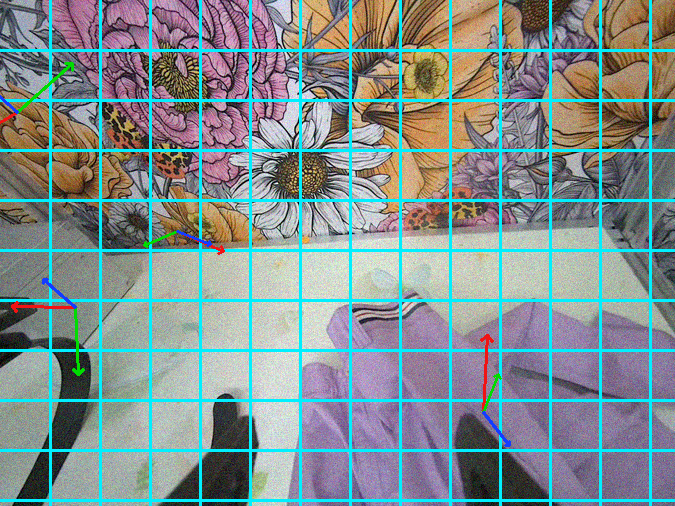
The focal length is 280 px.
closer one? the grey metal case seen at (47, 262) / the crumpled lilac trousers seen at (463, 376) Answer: Comparing the grey metal case seen at (47, 262) with the crumpled lilac trousers seen at (463, 376), the nearer to the camera is the crumpled lilac trousers.
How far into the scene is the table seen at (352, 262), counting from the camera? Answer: In camera coordinates, the table seen at (352, 262) has a depth of 53.9 cm.
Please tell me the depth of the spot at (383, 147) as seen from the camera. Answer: The spot at (383, 147) has a depth from the camera of 48.2 cm.
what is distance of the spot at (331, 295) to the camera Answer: In camera coordinates, the spot at (331, 295) has a depth of 49.6 cm.
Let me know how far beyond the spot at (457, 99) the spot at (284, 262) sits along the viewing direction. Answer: The spot at (284, 262) sits deeper in the scene than the spot at (457, 99), by 17.0 cm.
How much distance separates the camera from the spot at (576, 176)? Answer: From the viewpoint of this photo, the spot at (576, 176) is 45.5 cm away.
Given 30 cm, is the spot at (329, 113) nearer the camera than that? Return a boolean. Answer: False
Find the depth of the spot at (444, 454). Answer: The distance between the camera and the spot at (444, 454) comes out to 20.6 cm.
